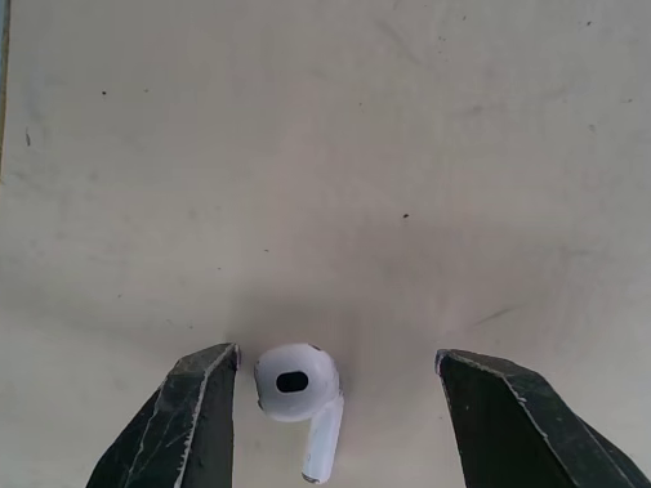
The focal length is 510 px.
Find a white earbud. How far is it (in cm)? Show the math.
Pixel: (298, 379)
Edges: (277, 419), (342, 406)
Span in the image = √((342 − 277)² + (419 − 406)²) = 66 px
Real span ≈ 1.4 cm
Distance from the camera = focal length × real span / span in the image = 510 × 1.4 / 66 = 10.8 cm
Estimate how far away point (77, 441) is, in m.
0.104
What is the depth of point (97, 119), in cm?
8.8
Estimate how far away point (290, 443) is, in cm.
10.4
